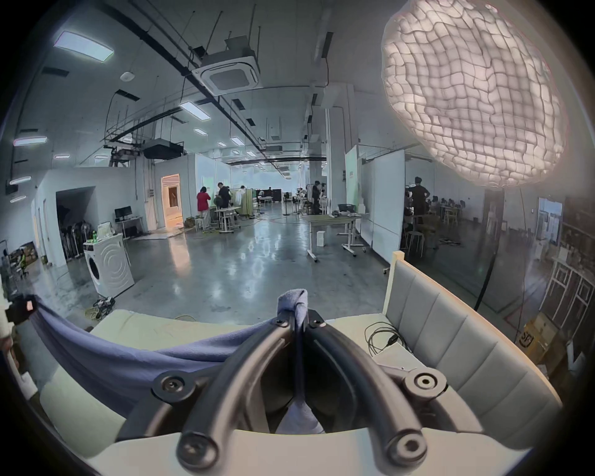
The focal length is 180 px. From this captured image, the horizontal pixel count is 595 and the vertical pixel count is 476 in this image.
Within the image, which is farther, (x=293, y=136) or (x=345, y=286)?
(x=293, y=136)

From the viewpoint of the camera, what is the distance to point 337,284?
2239mm

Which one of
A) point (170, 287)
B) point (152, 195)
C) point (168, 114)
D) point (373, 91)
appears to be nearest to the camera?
point (170, 287)

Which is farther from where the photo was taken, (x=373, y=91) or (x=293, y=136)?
(x=293, y=136)

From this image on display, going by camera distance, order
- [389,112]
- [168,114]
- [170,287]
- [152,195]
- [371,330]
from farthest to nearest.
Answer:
[152,195], [389,112], [168,114], [170,287], [371,330]

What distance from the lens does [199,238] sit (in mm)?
4738

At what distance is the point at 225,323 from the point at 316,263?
1.800 metres

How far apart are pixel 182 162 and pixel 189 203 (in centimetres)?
178.2

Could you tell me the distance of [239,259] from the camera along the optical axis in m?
3.187

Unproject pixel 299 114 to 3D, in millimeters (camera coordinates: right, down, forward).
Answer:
(72, -5116, 6123)

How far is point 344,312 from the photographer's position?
5.483ft

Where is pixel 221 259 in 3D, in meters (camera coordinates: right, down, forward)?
(-1.464, 0.413, 3.187)

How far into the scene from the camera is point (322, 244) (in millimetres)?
3747

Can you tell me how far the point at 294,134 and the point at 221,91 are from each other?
4850mm

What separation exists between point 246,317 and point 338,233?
12.303 feet

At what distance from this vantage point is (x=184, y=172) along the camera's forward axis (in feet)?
19.378

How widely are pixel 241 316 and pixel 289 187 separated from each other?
19.751 ft

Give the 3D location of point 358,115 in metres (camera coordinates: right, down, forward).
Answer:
(2.209, -4.458, 5.155)

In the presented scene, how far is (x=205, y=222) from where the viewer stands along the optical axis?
583.2 cm

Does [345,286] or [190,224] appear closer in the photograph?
[345,286]

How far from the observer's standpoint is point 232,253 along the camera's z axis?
349.9 cm

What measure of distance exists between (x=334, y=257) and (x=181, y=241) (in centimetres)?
435.7

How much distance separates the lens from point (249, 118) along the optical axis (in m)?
6.090
